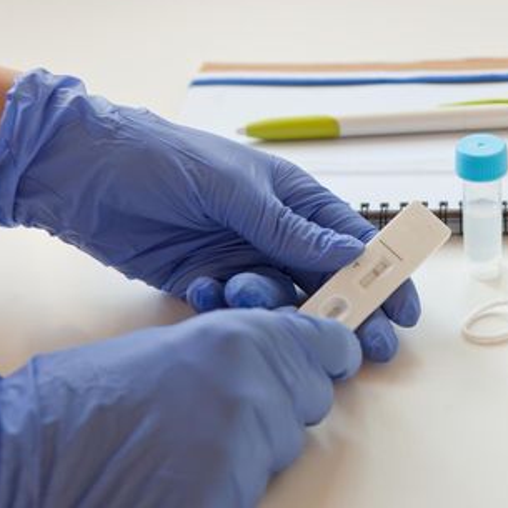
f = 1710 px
**Let me know the depth of the rapid antigen test cassette. Give it in mm.**
677 mm

**Depth to the green and white pen located at [405, 120], please. Give it in mm.**
788 mm

**what is distance of the plastic sample tube to the camera
Give it in mm.**
713 mm

**Is the spot at pixel [480, 202] more than 300 mm from where the picture was taken?**
yes

